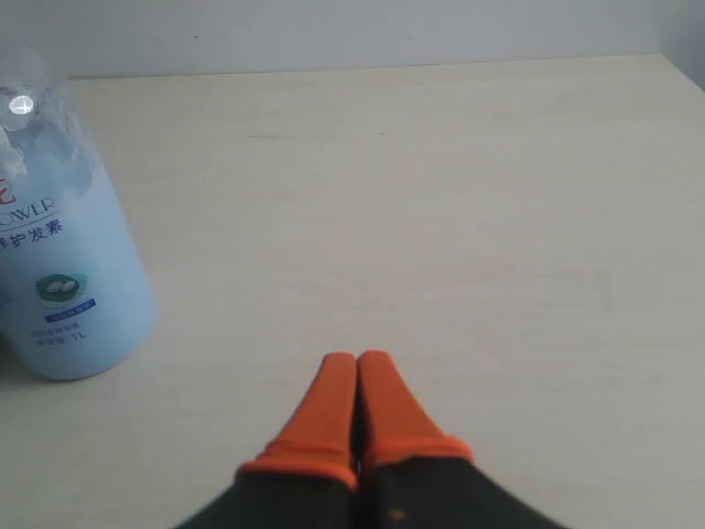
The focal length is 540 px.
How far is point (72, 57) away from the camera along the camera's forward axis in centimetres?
60.6

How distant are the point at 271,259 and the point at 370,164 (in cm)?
14.6

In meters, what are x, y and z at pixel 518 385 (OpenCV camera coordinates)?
(0.101, 0.086, 0.331)

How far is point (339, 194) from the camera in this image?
1.537 feet

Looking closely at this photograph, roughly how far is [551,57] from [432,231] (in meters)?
0.35

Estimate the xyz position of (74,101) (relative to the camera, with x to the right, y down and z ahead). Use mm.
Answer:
(-296, -152, 586)

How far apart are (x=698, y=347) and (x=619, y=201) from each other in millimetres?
148

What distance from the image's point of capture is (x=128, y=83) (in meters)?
0.62

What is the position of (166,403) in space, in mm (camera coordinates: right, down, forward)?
(-109, 94, 322)

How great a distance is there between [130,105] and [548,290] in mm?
458

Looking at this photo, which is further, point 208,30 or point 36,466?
point 208,30

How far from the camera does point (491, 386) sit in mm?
331

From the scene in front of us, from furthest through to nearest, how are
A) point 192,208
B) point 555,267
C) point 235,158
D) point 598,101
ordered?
point 598,101
point 235,158
point 192,208
point 555,267

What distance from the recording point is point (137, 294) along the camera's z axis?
336 mm

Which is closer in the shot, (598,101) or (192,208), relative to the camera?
(192,208)

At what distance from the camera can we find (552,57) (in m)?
0.65

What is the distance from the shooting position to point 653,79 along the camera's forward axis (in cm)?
61.5

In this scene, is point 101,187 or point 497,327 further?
point 497,327

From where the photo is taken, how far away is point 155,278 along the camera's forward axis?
0.40m

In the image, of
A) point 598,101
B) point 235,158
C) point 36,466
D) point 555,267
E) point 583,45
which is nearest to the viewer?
point 36,466

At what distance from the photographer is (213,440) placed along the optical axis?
1.003 ft

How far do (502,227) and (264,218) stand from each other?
0.19 meters

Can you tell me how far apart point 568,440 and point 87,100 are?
0.56 m
